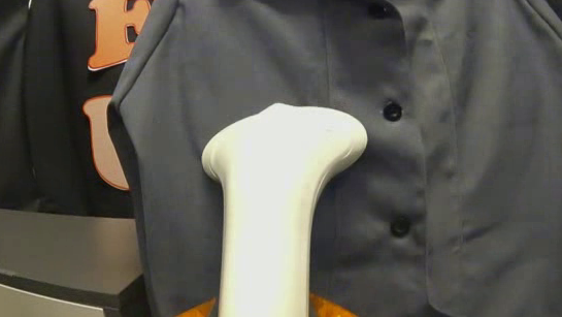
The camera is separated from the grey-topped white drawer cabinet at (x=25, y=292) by 23 cm.
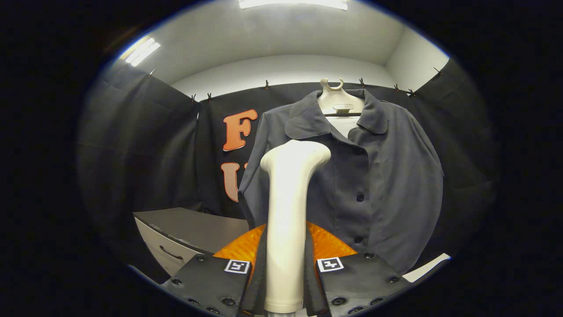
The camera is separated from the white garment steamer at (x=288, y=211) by 12 cm.
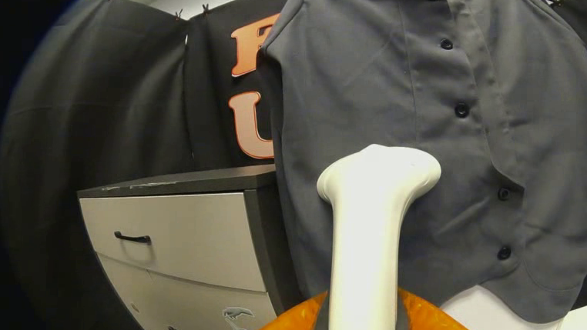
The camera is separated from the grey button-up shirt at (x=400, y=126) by 24 cm.
